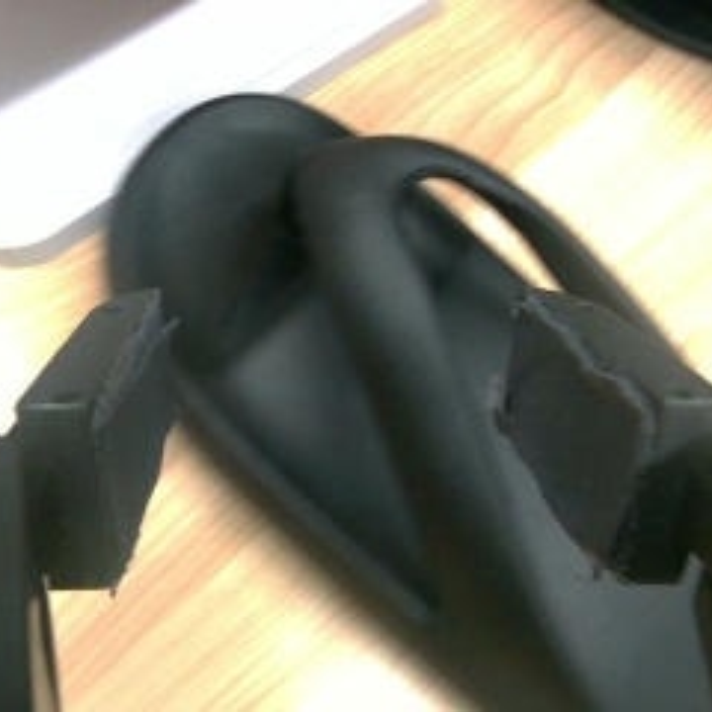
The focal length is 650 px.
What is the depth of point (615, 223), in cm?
25.3
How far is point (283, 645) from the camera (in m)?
0.178
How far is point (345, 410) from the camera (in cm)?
18.7
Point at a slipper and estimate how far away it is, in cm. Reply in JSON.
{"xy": [342, 298], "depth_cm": 15.5}
